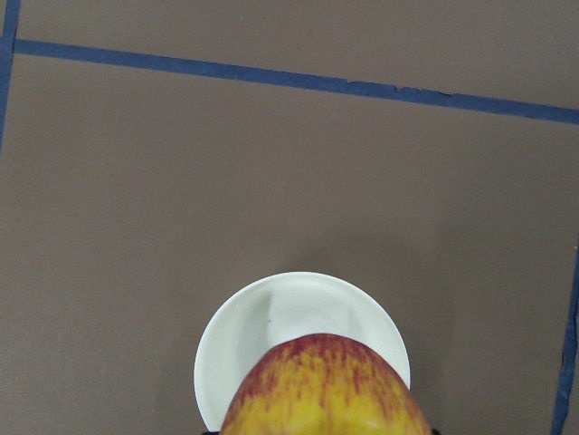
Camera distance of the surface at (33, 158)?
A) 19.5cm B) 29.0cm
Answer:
B
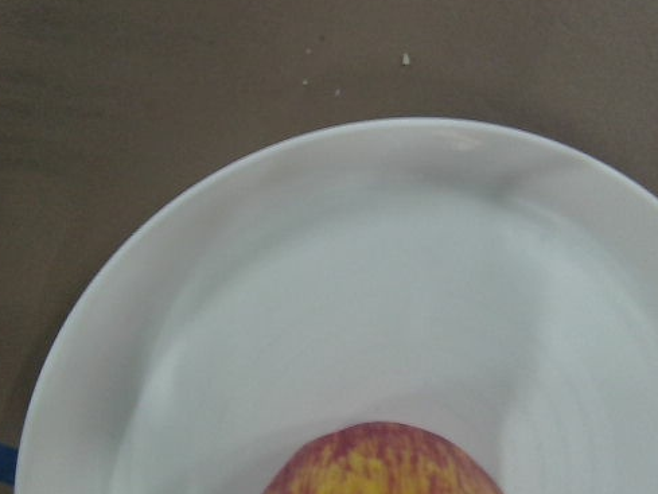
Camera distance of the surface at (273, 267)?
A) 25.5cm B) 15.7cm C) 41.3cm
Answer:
B
